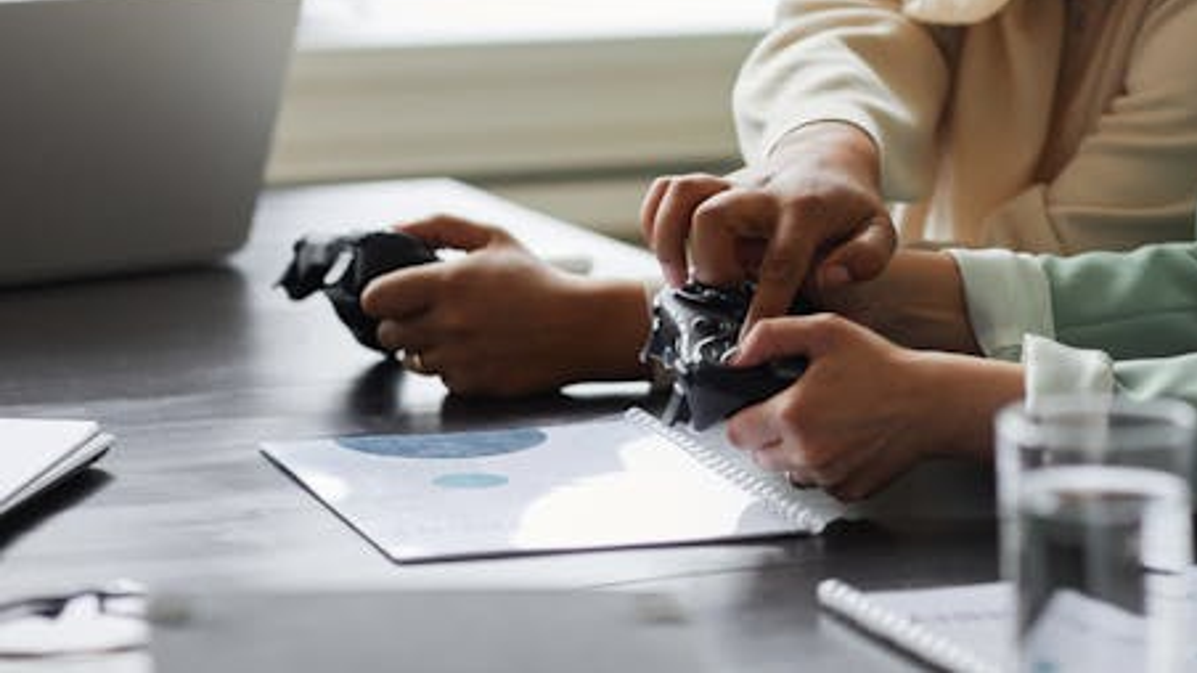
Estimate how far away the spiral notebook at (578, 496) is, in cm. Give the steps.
Opposite edges: (263, 449), (825, 525)
Physical size ~ 30.2 cm
Size in pixels = sqrt((825 - 263)**2 + (525 - 449)**2) = 567 px
Focal length ~ 4570 px
Depth = focal length * physical size / size in pixels = 4570 * 30.2 / 567 = 243.4 cm
